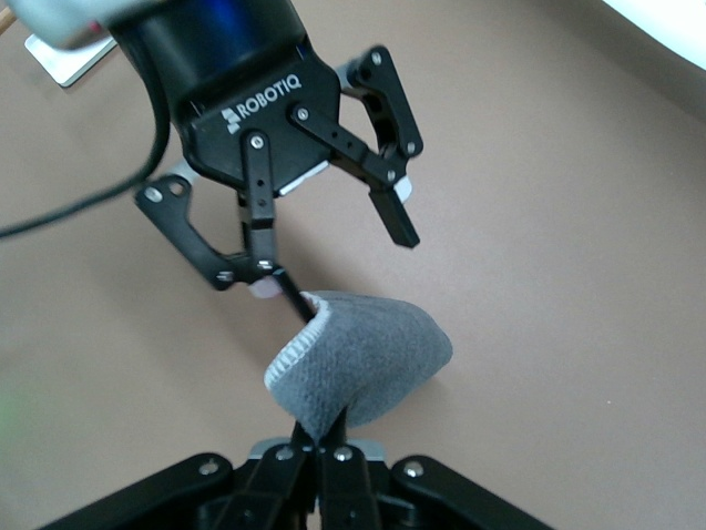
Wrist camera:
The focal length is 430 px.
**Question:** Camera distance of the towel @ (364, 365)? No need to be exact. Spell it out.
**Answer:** fourteen centimetres

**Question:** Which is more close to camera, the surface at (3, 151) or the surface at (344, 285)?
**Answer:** the surface at (344, 285)

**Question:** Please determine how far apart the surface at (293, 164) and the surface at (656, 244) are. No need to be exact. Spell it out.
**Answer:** forty-six centimetres

